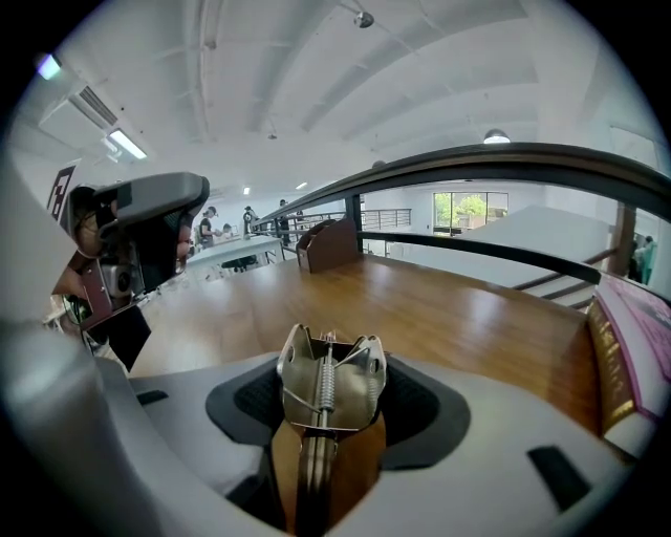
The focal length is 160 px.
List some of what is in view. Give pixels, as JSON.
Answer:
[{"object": "clip", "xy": [327, 383]}]

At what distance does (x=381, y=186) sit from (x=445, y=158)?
21.0 cm

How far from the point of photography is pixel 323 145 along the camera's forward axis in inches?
158.81

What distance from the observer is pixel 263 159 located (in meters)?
3.533

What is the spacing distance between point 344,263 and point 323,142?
5.254 meters

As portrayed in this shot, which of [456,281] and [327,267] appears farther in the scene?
[327,267]

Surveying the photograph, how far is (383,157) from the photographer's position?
16.870ft

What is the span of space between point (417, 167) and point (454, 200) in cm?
812.8

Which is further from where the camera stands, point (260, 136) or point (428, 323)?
point (260, 136)

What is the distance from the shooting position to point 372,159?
16.322 ft

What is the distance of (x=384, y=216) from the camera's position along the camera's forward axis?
7.149 m

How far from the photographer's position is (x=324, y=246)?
39.1cm

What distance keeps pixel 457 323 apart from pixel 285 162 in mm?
5082

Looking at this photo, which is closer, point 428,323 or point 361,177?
point 428,323

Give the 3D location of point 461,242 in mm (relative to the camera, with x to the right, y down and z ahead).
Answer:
(324, -71, 340)

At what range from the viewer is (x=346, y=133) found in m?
3.887

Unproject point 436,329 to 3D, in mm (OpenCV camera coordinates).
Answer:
(127, 76, 173)

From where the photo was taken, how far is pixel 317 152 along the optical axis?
4.081m
